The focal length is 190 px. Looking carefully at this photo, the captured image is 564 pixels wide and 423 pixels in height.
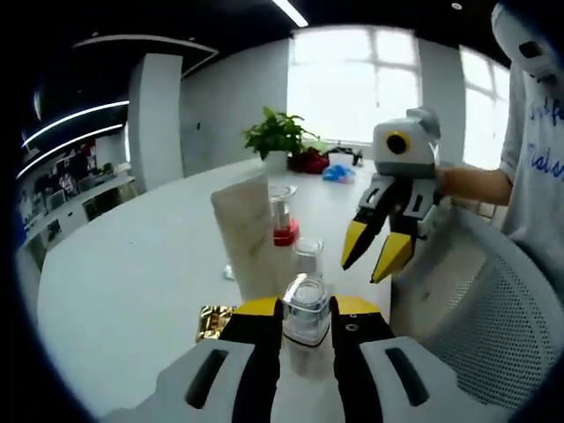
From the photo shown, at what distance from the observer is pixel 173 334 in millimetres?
170

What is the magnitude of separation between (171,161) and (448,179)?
9.933 ft

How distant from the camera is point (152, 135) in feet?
5.750

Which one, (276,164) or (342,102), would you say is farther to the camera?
(342,102)

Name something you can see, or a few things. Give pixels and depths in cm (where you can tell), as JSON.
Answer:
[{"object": "small clear jar", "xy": [308, 256]}, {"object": "white tube", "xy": [248, 238], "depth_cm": 11.9}, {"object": "gold sachet", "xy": [211, 320], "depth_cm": 20.5}, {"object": "potted plant", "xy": [278, 136], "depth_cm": 88.3}, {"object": "small clear bottle", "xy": [306, 319]}, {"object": "red-collared bottle", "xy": [282, 217], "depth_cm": 16.9}]

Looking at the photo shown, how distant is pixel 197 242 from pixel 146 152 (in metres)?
2.458

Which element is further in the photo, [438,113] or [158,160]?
[158,160]

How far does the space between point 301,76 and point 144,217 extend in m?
2.404

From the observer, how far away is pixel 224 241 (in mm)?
108

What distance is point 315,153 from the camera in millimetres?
1037

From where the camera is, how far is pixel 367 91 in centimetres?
178.8

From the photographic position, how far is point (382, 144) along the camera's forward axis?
0.181 metres

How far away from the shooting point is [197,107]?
7.956 ft

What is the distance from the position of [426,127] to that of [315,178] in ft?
2.462

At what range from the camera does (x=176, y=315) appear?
0.655 feet

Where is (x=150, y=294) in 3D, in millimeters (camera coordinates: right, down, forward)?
(-256, 132, 222)

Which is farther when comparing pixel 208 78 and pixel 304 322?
pixel 208 78

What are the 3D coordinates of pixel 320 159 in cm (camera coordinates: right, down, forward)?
(11.0, -31.8, 98.0)
